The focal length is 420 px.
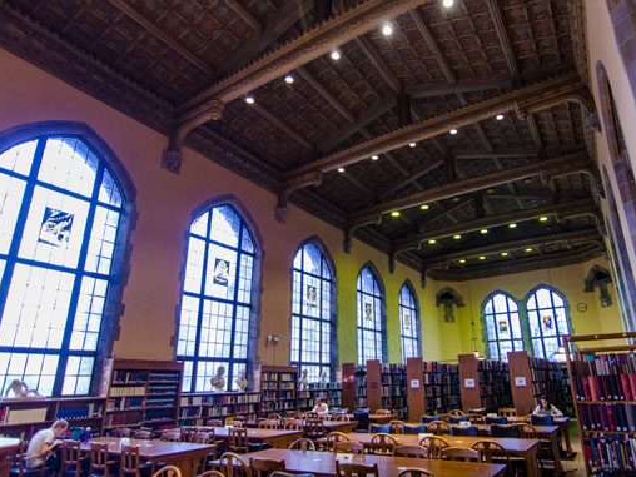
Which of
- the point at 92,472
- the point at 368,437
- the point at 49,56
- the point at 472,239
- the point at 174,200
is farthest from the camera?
the point at 472,239

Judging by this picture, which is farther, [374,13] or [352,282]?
[352,282]

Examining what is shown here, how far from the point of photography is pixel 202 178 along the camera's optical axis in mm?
9301

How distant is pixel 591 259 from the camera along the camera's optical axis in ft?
51.2

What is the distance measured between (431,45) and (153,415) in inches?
329

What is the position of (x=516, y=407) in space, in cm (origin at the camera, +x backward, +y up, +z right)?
(-957, -395, 465)

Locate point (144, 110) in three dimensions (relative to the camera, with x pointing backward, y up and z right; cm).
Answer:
(-839, 244, -329)

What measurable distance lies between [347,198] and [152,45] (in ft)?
22.8

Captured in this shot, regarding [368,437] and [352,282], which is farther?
[352,282]

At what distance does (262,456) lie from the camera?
4212 mm

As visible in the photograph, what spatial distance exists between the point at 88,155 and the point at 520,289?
15929 mm

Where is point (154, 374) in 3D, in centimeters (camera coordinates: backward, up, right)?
(-743, -232, -275)

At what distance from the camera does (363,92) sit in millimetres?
9781

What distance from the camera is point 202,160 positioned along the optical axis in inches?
370

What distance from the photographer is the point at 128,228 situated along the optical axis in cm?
773

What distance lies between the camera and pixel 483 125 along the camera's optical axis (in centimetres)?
1038

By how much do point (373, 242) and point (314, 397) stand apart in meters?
6.06

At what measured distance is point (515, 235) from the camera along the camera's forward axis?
15866mm

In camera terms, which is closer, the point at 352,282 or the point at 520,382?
the point at 520,382

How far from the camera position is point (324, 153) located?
35.8 ft

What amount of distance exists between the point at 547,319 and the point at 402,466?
49.7 ft

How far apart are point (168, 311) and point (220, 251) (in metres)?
1.93

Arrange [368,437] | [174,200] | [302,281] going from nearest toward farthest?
[368,437] → [174,200] → [302,281]
